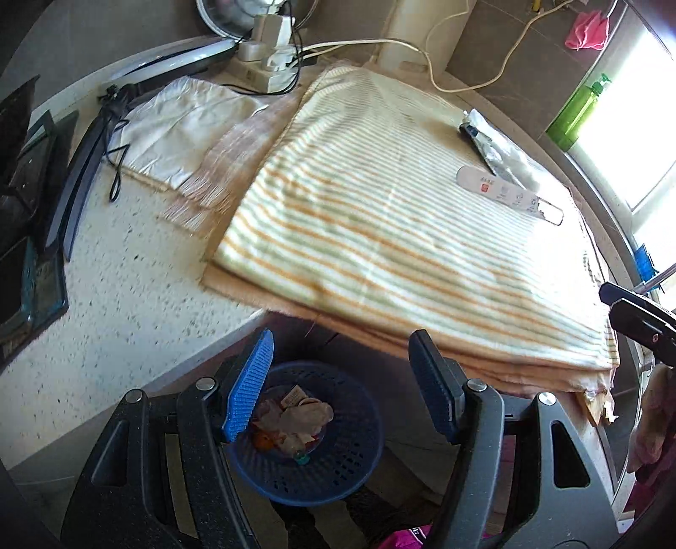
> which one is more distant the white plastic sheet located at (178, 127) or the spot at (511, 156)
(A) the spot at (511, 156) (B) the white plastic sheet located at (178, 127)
A
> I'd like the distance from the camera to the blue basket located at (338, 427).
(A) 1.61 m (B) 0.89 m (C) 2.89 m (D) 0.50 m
D
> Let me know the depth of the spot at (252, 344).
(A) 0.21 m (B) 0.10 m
B
